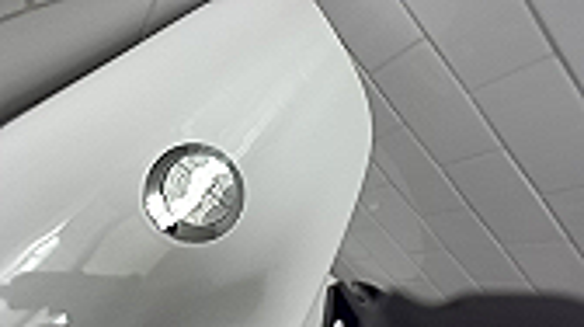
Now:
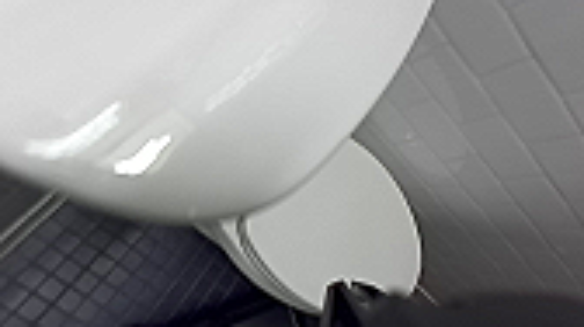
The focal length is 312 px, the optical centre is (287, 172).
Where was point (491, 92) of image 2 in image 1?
[446, 230]
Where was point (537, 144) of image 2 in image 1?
[494, 281]
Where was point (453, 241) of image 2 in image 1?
out of view
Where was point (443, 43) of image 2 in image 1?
[396, 183]
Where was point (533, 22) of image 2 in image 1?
[480, 181]
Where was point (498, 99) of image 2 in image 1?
[454, 237]
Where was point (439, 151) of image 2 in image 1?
[400, 271]
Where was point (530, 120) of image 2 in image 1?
[485, 260]
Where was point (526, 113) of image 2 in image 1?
[482, 253]
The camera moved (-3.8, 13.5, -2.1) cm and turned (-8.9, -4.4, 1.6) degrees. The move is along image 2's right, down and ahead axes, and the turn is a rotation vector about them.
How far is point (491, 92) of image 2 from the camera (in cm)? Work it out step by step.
Same point in image 1: (446, 230)
Lens distortion: small
Corrected for the turn = (446, 230) rotated by (8.9, 4.4, -1.6) degrees = (476, 177)
Disparity in y = 177 - 92 = 85 px
Pixels from centre = 177 - 172 = 5 px
Depth = (focal length × move down - pixels from centre × move ahead) / disparity = (312 × 13.5 - 5 × (-2.1)) / 85 = (4212 - (-10.5)) / 85 = 4222.5 / 85 = 49.7 cm
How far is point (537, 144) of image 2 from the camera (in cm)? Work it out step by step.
Same point in image 1: (494, 281)
Lens distortion: small
Corrected for the turn = (494, 281) rotated by (8.9, 4.4, -1.6) degrees = (523, 227)
Disparity in y = 227 - 144 = 83 px
Pixels from centre = 227 - 172 = 55 px
Depth = (focal length × move down - pixels from centre × move ahead) / disparity = (312 × 13.5 - 55 × (-2.1)) / 83 = (4212 - (-115.5)) / 83 = 4327.5 / 83 = 52.1 cm
